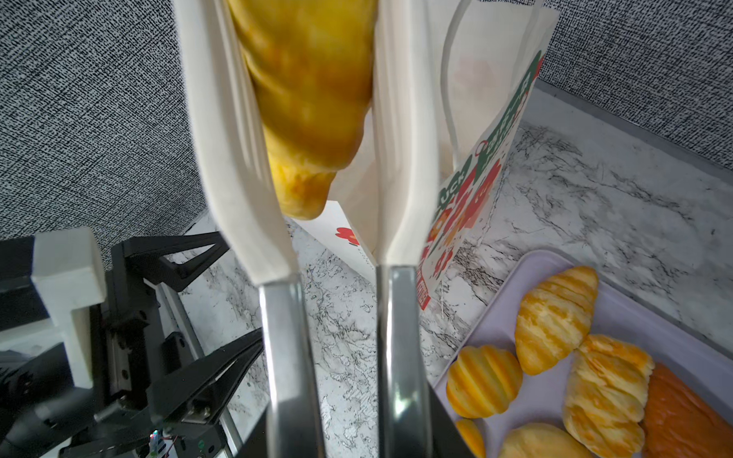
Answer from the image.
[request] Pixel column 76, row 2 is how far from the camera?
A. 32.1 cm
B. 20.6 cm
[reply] A.
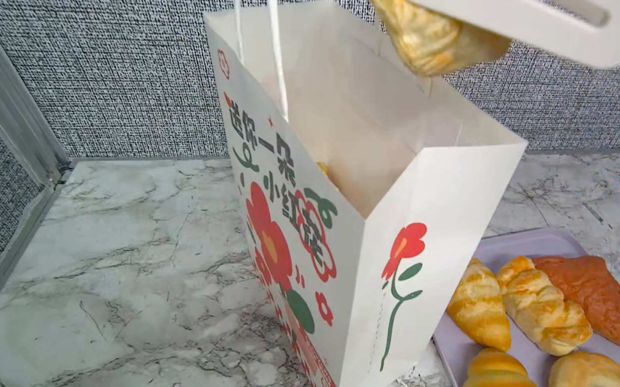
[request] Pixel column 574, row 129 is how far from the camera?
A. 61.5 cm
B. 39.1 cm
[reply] A.
